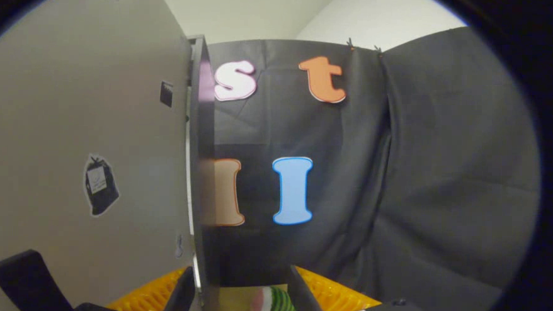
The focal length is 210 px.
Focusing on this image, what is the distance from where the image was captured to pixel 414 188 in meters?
0.67

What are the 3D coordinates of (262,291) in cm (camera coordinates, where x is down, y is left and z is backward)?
(60.8, 3.3, -64.8)

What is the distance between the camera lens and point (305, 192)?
0.85 meters

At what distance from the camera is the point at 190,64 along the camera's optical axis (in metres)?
0.37

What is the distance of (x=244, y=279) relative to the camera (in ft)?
2.69

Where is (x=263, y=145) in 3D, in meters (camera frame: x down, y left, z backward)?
(-0.047, 0.052, -0.850)

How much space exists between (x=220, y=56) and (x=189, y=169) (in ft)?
2.52

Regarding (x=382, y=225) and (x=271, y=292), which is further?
(x=382, y=225)

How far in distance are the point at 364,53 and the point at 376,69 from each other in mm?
114

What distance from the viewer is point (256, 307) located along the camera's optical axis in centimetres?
54.7

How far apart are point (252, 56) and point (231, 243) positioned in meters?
0.99

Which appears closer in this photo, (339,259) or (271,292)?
(271,292)

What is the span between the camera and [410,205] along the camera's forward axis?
0.67 meters

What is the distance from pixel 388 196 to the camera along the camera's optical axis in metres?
0.80

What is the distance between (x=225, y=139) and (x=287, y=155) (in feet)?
0.88

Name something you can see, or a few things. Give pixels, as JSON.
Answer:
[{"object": "small dark sticker", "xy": [100, 185]}, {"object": "little dark square", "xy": [166, 94]}, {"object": "shoe cabinet door", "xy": [70, 162]}]

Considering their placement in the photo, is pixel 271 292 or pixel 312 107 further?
pixel 312 107

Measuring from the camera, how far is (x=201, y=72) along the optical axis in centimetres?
39.0
